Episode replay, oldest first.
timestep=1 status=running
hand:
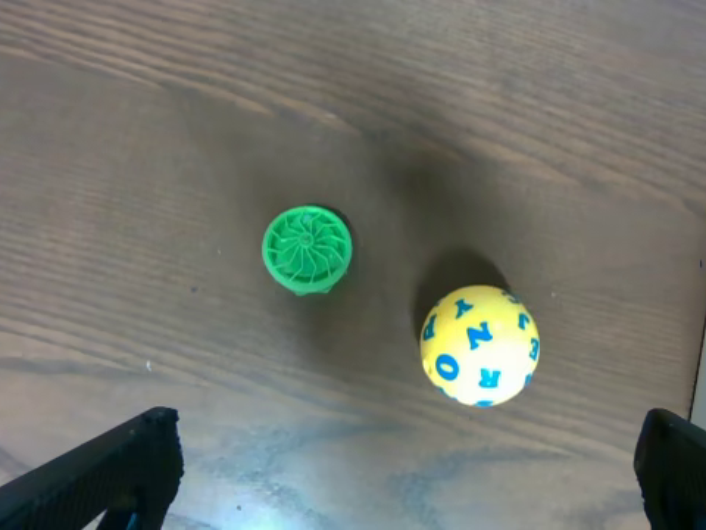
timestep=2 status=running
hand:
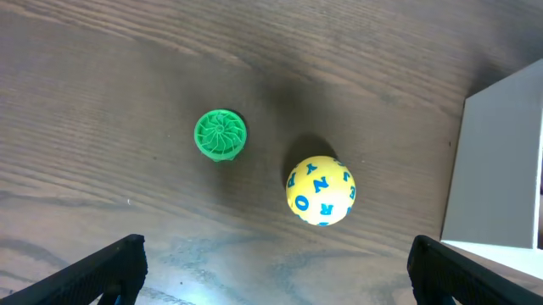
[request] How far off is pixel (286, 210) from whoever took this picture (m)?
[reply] 0.292 meters.
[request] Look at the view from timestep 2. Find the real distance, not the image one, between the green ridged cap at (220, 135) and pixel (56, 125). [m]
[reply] 0.171 meters.
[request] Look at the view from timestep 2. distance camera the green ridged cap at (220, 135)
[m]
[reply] 0.274 meters.
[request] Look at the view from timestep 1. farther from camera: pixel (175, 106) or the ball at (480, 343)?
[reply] Pixel (175, 106).
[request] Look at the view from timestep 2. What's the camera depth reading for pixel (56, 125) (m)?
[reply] 0.281 meters.
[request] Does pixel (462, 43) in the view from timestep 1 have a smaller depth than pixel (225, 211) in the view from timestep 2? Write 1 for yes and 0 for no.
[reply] 0
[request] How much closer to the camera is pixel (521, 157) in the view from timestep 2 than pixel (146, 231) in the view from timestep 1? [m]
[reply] 0.073 meters.
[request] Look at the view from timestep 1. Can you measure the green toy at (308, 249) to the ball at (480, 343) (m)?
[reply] 0.112 meters.
